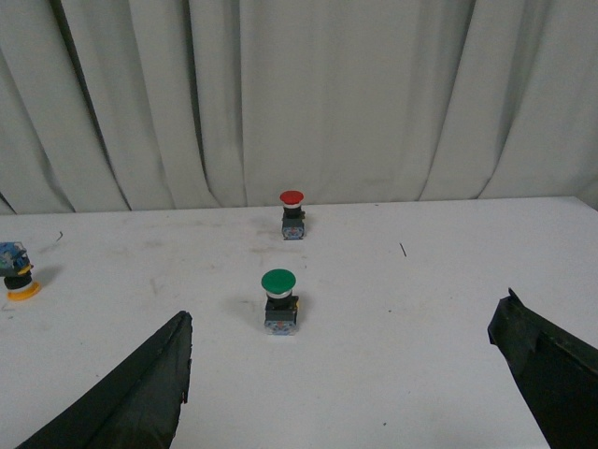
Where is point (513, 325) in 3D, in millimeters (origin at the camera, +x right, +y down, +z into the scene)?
(54, 24, 93)

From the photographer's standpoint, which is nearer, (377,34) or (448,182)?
(377,34)

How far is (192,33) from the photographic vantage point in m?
0.547

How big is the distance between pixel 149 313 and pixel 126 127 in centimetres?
32.8

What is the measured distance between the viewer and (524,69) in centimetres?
57.9

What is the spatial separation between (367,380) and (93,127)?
0.590 metres

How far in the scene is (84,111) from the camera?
612 mm

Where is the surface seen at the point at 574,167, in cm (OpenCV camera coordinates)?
(50.9, -11.3, 68.3)

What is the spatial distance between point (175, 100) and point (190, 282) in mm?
286

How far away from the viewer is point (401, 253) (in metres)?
0.580

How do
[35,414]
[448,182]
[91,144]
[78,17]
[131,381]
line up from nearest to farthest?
1. [131,381]
2. [35,414]
3. [78,17]
4. [91,144]
5. [448,182]

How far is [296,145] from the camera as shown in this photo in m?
0.642

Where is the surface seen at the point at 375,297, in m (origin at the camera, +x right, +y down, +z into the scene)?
(0.101, 0.092, 0.495)

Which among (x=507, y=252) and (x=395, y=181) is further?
(x=395, y=181)

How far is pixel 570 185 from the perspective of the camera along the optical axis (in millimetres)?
709

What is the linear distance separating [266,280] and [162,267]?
228 millimetres

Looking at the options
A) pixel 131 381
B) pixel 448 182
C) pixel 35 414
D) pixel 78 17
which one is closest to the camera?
pixel 131 381

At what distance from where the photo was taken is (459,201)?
0.721m

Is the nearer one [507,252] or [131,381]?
[131,381]

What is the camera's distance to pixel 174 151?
63.7 cm

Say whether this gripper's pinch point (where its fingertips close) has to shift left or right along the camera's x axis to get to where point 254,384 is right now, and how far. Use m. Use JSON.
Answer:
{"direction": "left", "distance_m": 0.055}

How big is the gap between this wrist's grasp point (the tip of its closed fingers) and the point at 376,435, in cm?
29.6

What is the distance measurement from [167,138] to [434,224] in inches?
18.86

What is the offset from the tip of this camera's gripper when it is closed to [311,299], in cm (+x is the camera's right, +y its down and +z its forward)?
(0.8, 7.1, 39.5)

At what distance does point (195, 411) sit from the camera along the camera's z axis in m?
0.364

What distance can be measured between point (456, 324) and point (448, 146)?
0.328 metres

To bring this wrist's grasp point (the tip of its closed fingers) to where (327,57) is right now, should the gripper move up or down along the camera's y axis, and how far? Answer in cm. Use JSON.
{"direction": "up", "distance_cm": 28.2}
